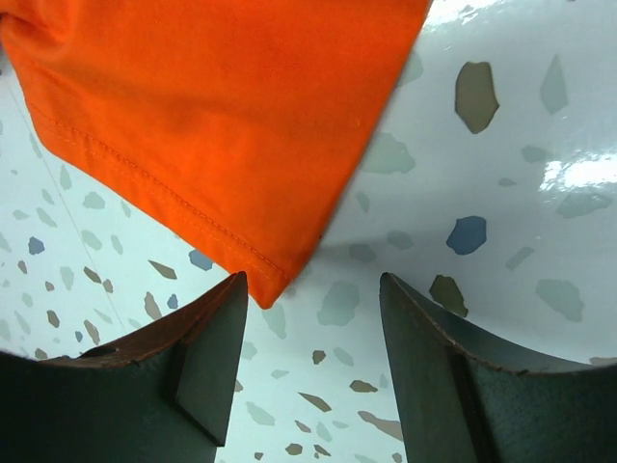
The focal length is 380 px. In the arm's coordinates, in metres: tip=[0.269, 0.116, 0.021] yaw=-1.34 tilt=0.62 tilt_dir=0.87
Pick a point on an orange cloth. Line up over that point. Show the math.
Orange cloth: pixel (226, 115)
Where the gripper would land: (324, 269)
Error right in the image: about -0.036 m
Error up in the image: about 0.062 m
Image right, in the arm's axes = (cos(yaw), sin(yaw)) = (cos(-1.34), sin(-1.34)) = (0.229, -0.973)
Image up, in the arm's axes = (-sin(yaw), cos(yaw)) = (0.973, 0.229)
Move = error right * image right + error up * image up = -0.036 * (0.229, -0.973) + 0.062 * (0.973, 0.229) = (0.052, 0.049) m
Target = tip + move = (0.269, 0.116) + (0.052, 0.049) = (0.321, 0.165) m
Distance to move = sqrt(0.052^2 + 0.049^2) = 0.071 m
Already lined up (within 0.02 m)? 0.071 >= 0.02, so no
